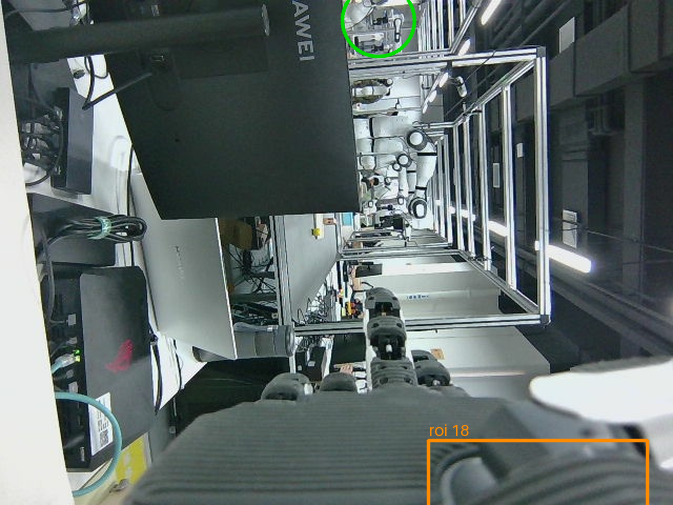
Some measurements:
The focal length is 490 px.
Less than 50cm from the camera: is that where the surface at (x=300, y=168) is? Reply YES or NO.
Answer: NO
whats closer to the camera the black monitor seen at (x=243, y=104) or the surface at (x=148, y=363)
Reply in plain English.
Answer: The black monitor seen at (x=243, y=104) is nearer.
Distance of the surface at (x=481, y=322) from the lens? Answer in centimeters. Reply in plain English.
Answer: Maybe 209.0cm.
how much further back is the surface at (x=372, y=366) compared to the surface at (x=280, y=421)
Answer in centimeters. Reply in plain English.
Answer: The surface at (x=372, y=366) sits 9.8cm further back.
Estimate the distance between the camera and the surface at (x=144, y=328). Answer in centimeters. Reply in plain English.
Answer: Its depth is about 78.5cm.
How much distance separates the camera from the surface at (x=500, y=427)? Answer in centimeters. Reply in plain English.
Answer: It's about 7.6cm away.
